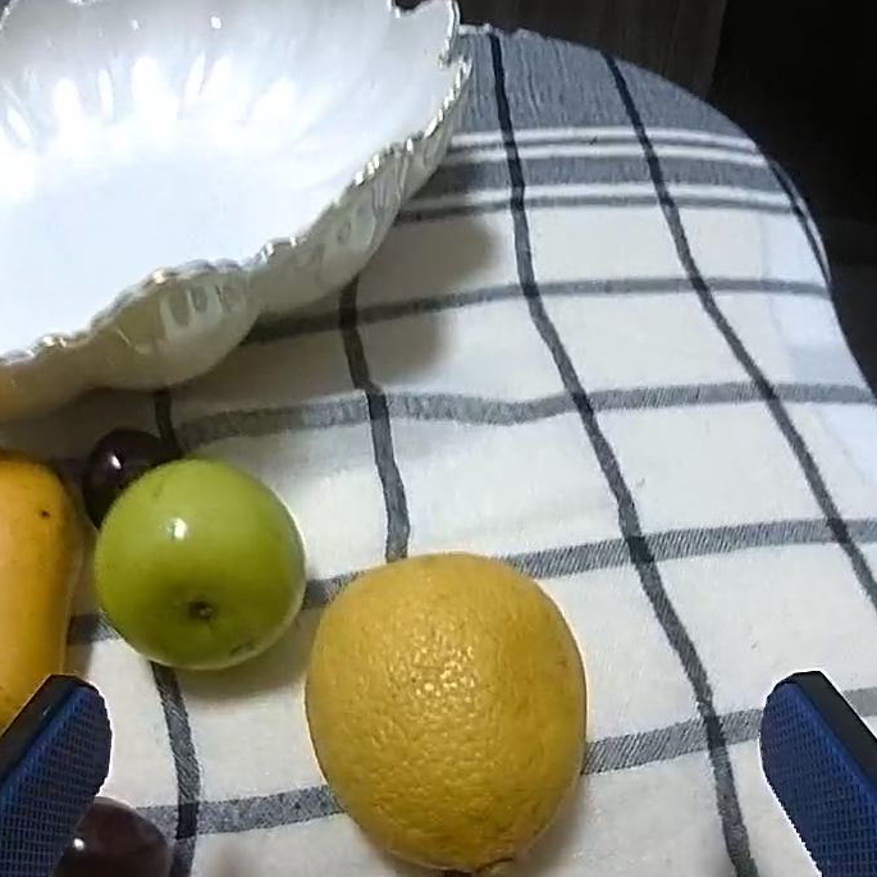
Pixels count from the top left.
the lemon camera depth: 5.0 inches
gripper opening for the lemon: 2.0 inches
